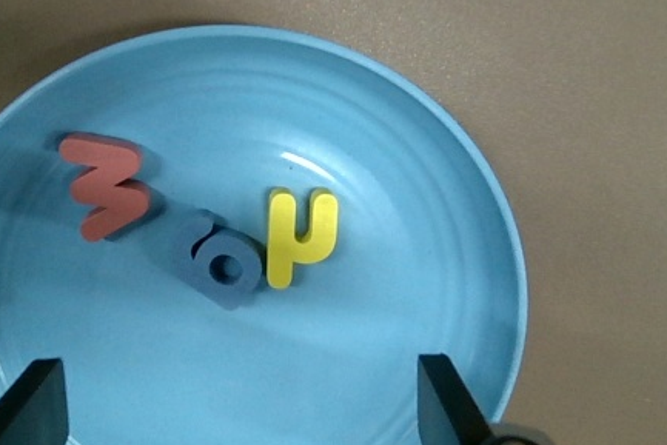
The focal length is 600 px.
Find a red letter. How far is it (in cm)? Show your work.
Pixel: (105, 182)
Edge pixels: (96, 136), (121, 230)
Size in the image = sqrt((121 - 96)**2 + (230 - 136)**2) = 97 px
True size ~ 3.2 cm
Depth = focal length * true size / size in the image = 600 * 3.2 / 97 = 19.8 cm
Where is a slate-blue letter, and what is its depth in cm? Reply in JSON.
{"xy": [210, 257], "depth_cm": 19.8}
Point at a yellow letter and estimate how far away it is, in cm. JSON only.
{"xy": [298, 234], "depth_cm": 20.4}
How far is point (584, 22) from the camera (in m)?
0.207
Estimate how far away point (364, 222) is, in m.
0.208
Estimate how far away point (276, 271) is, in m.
0.200
